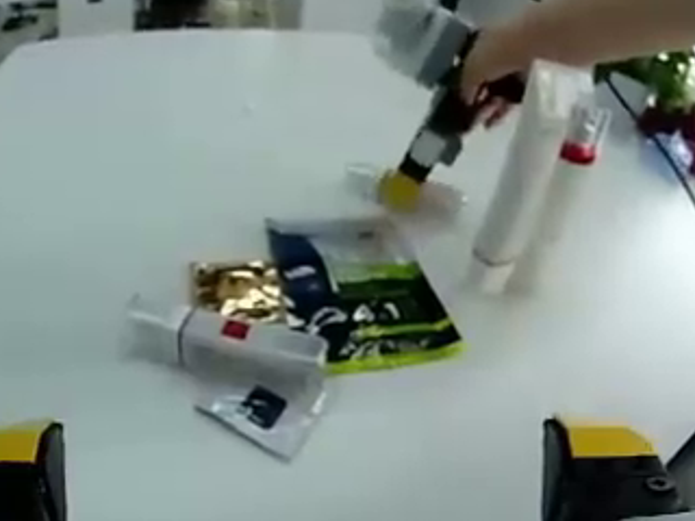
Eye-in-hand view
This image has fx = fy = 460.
The point at column 233, row 407 and the point at column 20, row 450: which of them is farther from the lens?
(A) the point at column 20, row 450 (B) the point at column 233, row 407
B
What is the depth value of the point at column 46, row 192?
(A) 36.6 centimetres (B) 125.7 centimetres (C) 67.9 centimetres
A
Say the depth of the point at column 98, row 387.
(A) 23.2 centimetres (B) 49.5 centimetres
A
For this image, determine the depth of the point at column 133, row 252.
(A) 32.8 centimetres (B) 67.8 centimetres (C) 140.0 centimetres
A
Of the point at column 652, row 187 and the point at column 596, row 300, which is a longer way from the camera?
(A) the point at column 596, row 300 (B) the point at column 652, row 187
B
Could you tell me how far apart the point at column 20, row 450 and the point at column 98, row 387 really are?
(A) 8.7 centimetres (B) 17.4 centimetres
B
